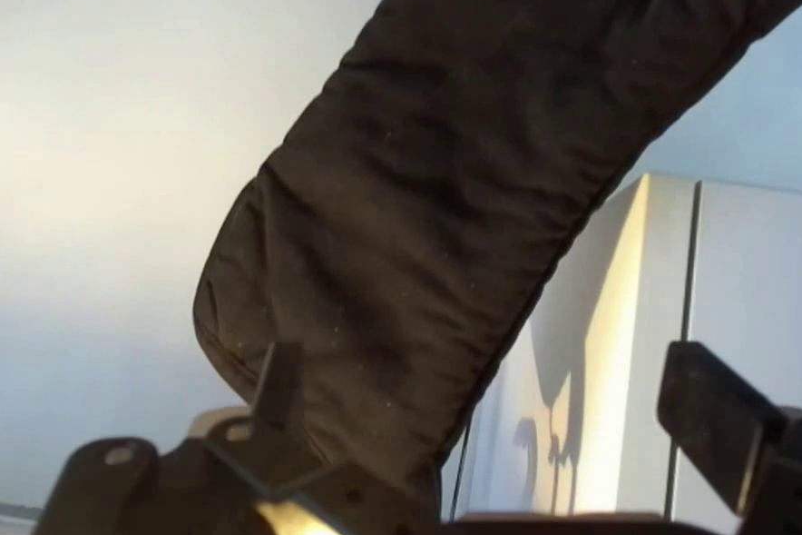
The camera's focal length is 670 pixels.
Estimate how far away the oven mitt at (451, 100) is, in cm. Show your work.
Actual size ≈ 12.3 cm
Endpoints: (361, 31), (594, 211)
Apparent size = √((594 - 361)² + (211 - 31)²) = 294 px
Depth = focal length · actual size / apparent size = 670 · 12.3 / 294 = 28.0 cm
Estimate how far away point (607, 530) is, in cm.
9.2
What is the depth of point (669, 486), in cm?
25.1
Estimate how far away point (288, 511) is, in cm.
9.4
